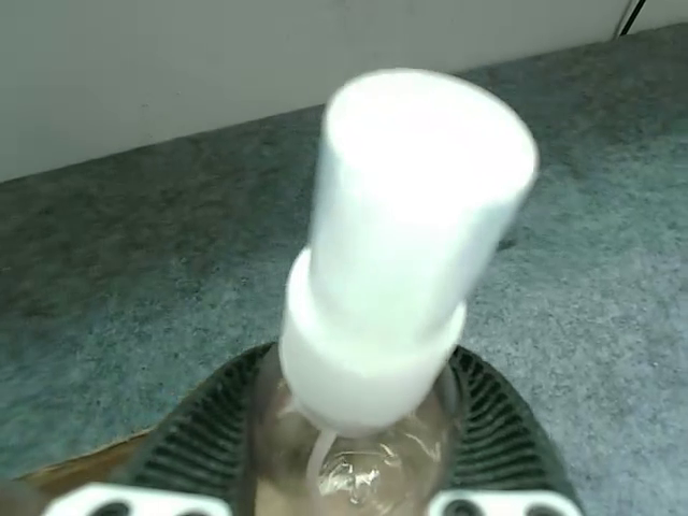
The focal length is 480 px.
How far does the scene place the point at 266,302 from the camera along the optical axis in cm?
20.9

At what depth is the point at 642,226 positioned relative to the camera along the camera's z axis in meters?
0.224

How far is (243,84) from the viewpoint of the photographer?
0.264 metres

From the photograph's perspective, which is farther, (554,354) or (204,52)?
(204,52)

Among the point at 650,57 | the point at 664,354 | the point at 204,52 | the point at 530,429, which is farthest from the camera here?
the point at 650,57

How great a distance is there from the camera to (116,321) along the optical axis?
20.6cm

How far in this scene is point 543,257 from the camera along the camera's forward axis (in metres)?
0.217

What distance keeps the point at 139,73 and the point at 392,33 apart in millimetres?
136

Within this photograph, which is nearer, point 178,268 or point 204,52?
point 178,268

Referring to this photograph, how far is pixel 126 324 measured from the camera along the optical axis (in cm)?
20.5

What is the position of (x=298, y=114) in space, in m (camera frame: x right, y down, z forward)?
(-0.034, -0.084, 0.284)

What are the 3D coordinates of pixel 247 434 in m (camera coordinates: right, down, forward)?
(-0.021, 0.033, 0.092)

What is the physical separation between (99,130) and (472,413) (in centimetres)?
24.5

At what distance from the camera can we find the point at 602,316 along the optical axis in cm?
19.8

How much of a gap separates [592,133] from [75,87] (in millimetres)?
266

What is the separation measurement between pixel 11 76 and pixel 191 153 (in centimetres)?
8.6

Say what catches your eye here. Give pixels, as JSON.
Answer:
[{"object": "upright white-topped bottle", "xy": [397, 238]}]

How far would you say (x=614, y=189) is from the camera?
0.783 feet
